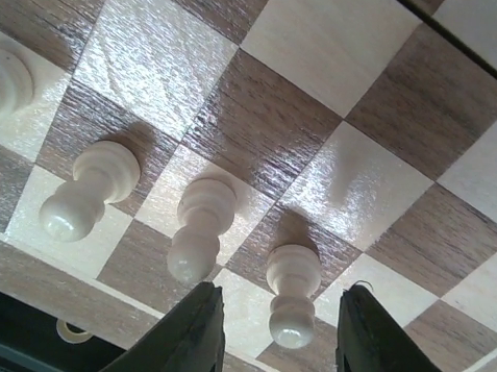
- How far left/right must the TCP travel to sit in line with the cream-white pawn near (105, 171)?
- 4.5 centimetres to the left
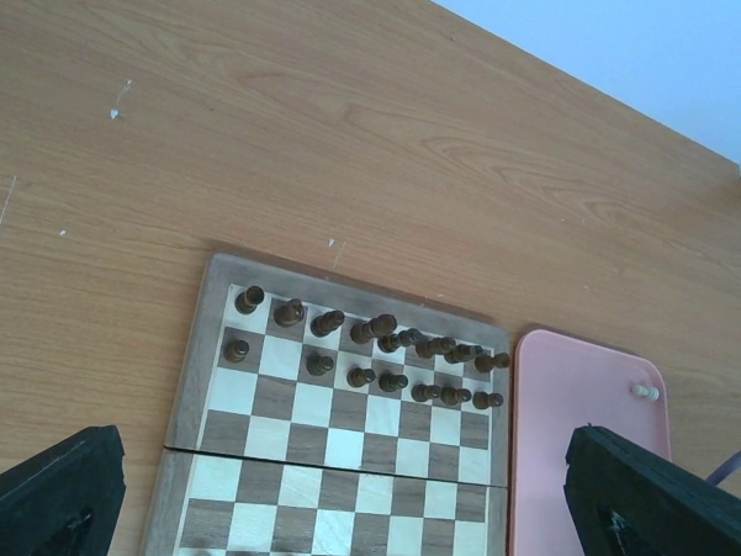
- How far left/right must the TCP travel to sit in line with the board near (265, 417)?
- 5.7 centimetres to the left
